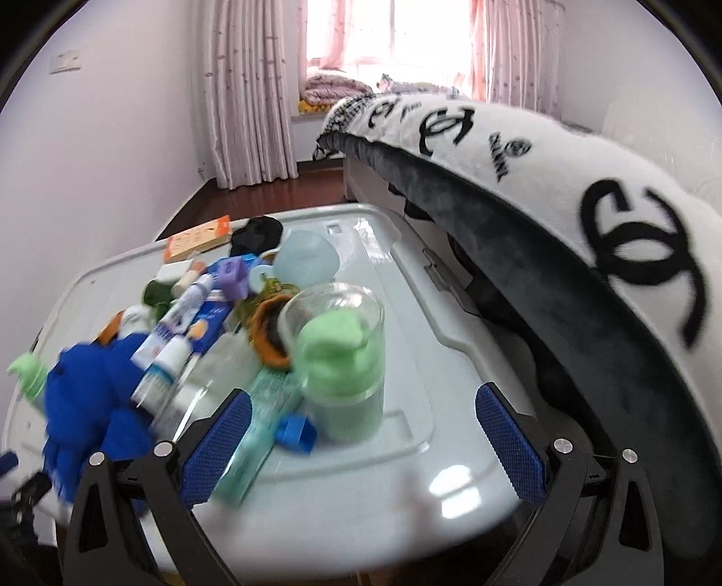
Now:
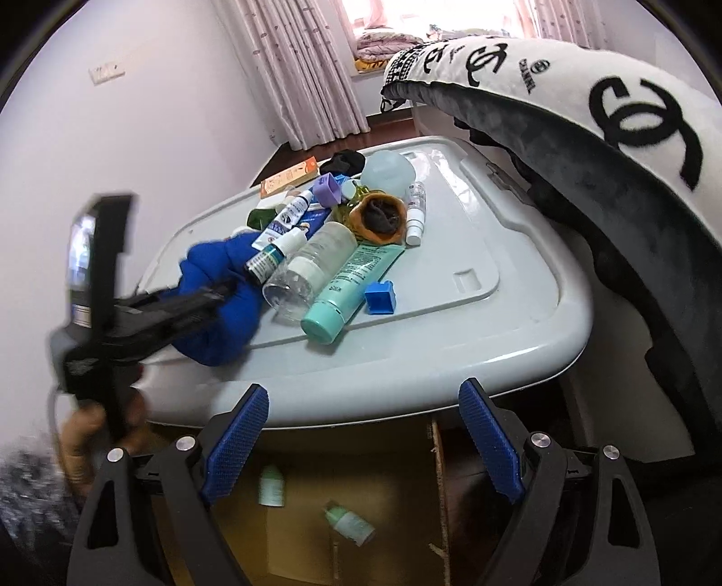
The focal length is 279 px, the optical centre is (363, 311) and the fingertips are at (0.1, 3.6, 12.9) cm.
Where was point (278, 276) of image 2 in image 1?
[167, 416]
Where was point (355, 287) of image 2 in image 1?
[262, 431]
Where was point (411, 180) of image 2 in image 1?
[333, 269]
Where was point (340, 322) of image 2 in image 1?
[248, 474]
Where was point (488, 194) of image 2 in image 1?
[424, 296]
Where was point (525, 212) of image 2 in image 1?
[467, 325]
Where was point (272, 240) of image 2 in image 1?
[157, 353]
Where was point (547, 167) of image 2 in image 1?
[505, 279]
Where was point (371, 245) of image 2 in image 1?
[278, 371]
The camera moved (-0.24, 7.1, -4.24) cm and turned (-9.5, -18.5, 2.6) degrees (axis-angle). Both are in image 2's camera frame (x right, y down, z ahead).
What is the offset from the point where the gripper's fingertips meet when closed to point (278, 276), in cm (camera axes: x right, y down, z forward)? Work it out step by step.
In image 1: (167, 416)
Lens distortion: too large to triangulate
Estimated depth ≈ 22.0 cm
Right of the camera ≈ -7.0 cm
Down from the camera ≈ -2.8 cm
From the fingertips = (right, down, depth) - fingertips = (-7.0, -2.8, 22.0) - (0.1, 3.6, 12.9) = (-7.1, -6.4, 9.1) cm
Between the fingers? no
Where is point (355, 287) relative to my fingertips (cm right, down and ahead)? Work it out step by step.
In image 1: (262, 431)
Lens distortion: too large to triangulate
Estimated depth ≈ 21.1 cm
Right of the camera = (x - centre x) · depth / focal length = (355 - 363) · 21.1 / 279 = -0.6 cm
Down from the camera = (y - centre y) · depth / focal length = (287 - 311) · 21.1 / 279 = -1.8 cm
From the fingertips = (right, down, depth) - fingertips = (-0.6, -1.8, 21.1) - (0.1, 3.6, 12.9) = (-0.7, -5.4, 8.2) cm
Between the fingers? no
